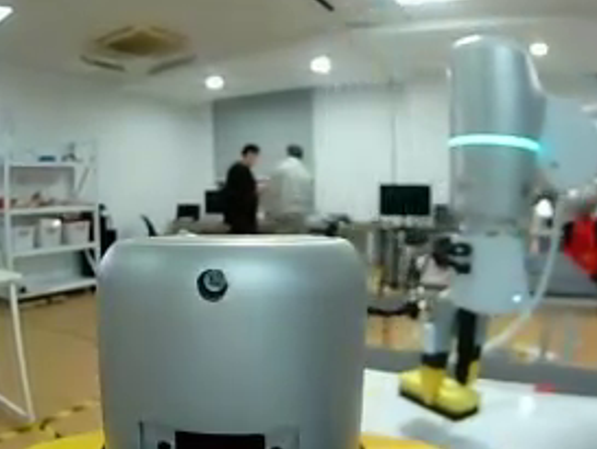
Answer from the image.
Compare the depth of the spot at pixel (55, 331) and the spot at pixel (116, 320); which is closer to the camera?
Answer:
the spot at pixel (116, 320)
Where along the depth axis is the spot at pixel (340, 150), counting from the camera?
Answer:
5.60 meters
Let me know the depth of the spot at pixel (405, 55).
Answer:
4.48 meters
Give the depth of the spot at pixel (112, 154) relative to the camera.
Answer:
5.22 meters
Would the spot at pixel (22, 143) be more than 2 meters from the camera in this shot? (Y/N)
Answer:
Y
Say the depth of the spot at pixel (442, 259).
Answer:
0.47 meters
